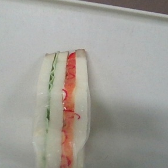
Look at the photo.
The spot at (123, 116) lies at roughly 26.8 centimetres from the camera.
The spot at (28, 153) lies at roughly 27.8 centimetres from the camera.
From the spot at (149, 157) to the spot at (123, 116) it is 6.2 centimetres.
Of the pair the spot at (45, 118) and the spot at (163, 10), the one farther out is the spot at (163, 10).
The spot at (151, 87) sits 26.3 centimetres from the camera.
The spot at (163, 10) and the spot at (151, 87) are 8.5 centimetres apart.
When the spot at (149, 157) and the spot at (83, 109) are compared by distance to the camera, the closer is the spot at (83, 109).
